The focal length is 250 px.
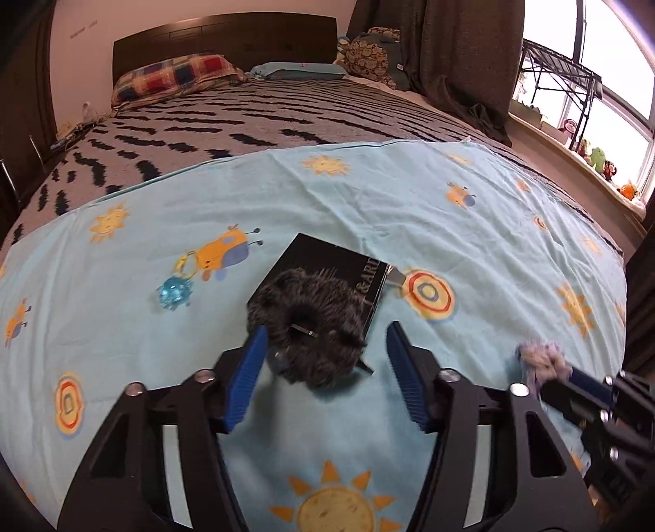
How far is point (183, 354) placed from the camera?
0.436ft

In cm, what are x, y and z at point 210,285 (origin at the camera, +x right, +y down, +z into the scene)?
(-8.6, 1.6, 17.2)

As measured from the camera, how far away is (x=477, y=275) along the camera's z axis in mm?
191

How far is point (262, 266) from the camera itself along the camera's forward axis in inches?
7.39

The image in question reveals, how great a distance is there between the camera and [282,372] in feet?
0.439

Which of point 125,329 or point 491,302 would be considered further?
point 491,302

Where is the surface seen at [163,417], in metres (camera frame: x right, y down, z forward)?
(-0.053, 0.049, 0.057)

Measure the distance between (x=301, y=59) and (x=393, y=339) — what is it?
1.803 m

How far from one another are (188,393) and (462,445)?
8.0cm

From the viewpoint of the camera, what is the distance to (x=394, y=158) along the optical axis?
0.351 metres

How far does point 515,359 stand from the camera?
137mm

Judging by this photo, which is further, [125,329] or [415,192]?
[415,192]

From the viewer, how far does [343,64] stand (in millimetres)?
1323

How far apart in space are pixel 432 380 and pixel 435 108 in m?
1.267

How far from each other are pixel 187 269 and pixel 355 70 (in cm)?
170.9

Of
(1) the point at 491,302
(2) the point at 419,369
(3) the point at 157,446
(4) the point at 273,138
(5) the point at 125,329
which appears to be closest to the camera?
(3) the point at 157,446

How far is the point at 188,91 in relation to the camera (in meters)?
0.831

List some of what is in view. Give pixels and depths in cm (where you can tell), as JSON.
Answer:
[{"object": "black box", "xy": [339, 270], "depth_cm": 16.3}, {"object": "light blue sheet", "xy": [409, 213], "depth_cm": 24.3}, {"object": "small blue plastic charm", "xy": [173, 292], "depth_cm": 16.3}, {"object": "window ledge", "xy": [561, 140]}, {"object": "zebra-striped blanket", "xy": [254, 122], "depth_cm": 45.2}, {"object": "dark fuzzy scrunchie", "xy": [311, 323], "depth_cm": 12.4}]
